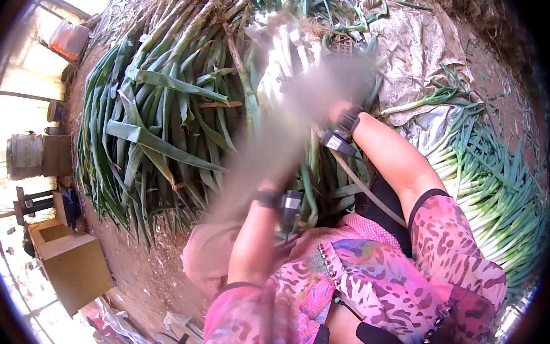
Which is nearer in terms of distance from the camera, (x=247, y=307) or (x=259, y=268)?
(x=247, y=307)

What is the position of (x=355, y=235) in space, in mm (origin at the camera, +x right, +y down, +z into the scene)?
(207, 166, 442)

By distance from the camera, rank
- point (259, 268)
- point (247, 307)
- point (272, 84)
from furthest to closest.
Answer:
1. point (272, 84)
2. point (259, 268)
3. point (247, 307)

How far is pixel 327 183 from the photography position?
583 mm

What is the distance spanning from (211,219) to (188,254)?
10.30 inches

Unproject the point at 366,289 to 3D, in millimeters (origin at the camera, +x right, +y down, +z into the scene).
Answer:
(115, 148, 185)

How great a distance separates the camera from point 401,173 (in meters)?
0.257

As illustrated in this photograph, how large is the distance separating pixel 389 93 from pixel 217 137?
0.820 metres

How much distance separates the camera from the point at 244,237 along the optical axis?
1.129 ft

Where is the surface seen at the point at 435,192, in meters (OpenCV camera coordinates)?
(0.233, 0.031, 0.201)

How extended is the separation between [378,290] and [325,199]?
1.405ft

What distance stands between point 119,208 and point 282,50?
0.731m

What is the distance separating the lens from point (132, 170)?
402mm

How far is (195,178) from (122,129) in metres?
0.272

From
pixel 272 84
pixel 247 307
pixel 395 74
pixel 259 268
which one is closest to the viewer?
pixel 247 307

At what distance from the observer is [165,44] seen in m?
0.415

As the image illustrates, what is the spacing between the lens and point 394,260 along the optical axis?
0.195m

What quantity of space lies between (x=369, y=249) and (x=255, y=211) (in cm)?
22.2

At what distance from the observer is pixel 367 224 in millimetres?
431

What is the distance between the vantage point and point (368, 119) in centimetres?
29.3

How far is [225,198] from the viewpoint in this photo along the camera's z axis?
60.3cm
